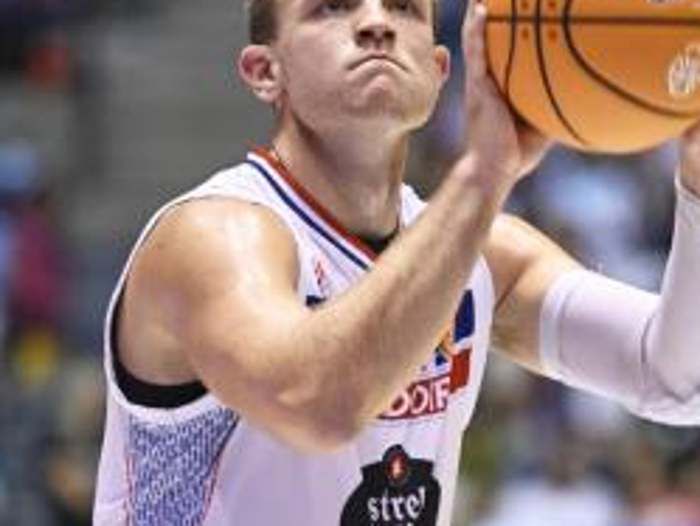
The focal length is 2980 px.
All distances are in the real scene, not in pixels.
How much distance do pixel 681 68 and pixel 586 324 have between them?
0.90 m

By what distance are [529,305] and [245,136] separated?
51.4 ft

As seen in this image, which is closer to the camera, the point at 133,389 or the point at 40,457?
the point at 133,389

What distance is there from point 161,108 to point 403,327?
17.2m

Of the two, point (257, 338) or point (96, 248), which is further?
point (96, 248)

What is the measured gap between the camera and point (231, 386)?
16.7 feet

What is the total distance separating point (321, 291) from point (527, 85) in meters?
0.63

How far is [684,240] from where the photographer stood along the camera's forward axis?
5.62 m

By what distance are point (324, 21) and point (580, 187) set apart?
13.0m

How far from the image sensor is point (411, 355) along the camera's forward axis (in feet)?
16.2

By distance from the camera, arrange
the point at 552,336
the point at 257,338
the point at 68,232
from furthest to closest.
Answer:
the point at 68,232
the point at 552,336
the point at 257,338

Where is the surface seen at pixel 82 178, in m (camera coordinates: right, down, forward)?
(-1.91, -0.60, 21.43)

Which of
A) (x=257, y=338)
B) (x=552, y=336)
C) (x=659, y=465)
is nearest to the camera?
(x=257, y=338)

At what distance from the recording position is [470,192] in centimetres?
500

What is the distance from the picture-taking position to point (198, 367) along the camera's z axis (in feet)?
17.0

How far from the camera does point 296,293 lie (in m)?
5.32

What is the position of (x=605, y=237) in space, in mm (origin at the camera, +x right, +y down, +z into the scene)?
(1564, -154, 18192)

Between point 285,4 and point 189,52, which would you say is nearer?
point 285,4

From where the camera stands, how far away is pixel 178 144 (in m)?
21.8

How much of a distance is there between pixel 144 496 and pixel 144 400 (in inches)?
7.3

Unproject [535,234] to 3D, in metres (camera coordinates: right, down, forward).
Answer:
(0.39, -0.06, 6.20)

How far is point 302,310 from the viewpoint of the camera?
5.09 metres

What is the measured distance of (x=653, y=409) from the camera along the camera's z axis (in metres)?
5.89
